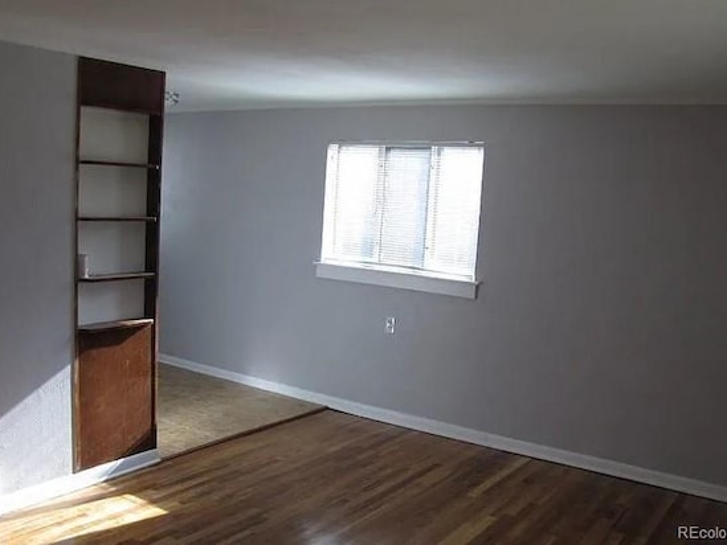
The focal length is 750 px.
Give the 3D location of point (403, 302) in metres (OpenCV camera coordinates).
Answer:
(0.27, 0.20, 5.07)

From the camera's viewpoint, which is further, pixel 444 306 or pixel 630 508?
pixel 444 306

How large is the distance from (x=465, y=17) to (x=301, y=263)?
326cm

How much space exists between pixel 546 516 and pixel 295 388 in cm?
235

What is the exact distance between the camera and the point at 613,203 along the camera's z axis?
14.1 feet

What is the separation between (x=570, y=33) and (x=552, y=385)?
2504 mm

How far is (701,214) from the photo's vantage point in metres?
4.09

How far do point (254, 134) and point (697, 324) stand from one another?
334 cm

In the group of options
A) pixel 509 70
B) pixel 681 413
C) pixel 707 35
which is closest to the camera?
pixel 707 35

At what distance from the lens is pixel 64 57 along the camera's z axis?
344cm

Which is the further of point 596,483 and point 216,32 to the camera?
point 596,483

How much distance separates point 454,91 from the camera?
4319 mm

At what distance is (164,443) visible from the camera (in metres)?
4.36

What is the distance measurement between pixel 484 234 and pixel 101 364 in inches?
95.3

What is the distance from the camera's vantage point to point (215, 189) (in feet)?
19.4

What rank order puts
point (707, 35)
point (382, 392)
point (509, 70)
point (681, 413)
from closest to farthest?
point (707, 35) < point (509, 70) < point (681, 413) < point (382, 392)

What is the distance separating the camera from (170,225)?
20.5 feet

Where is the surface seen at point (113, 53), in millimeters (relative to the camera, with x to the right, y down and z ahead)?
(-1192, -1044, 3515)

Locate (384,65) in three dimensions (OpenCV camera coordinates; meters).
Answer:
(0.10, -0.97, 3.50)

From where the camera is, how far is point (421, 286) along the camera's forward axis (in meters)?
4.97

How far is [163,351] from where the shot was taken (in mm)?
6336

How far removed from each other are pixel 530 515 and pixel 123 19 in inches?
115

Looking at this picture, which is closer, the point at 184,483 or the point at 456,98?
the point at 184,483
